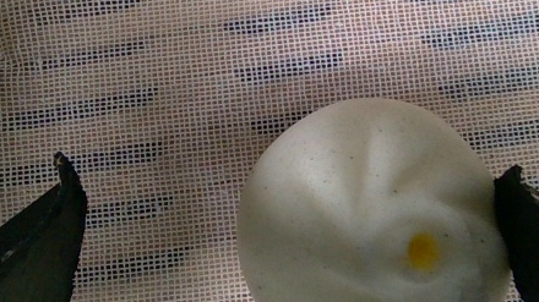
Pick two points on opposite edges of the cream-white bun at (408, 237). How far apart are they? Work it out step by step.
Real size ≈ 5.0 cm
Endpoints: (237, 237), (501, 237)
Size in pixels = 501 − 237 = 264 px
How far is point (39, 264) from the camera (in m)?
0.078
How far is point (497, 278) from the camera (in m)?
0.087
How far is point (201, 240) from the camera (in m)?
0.119
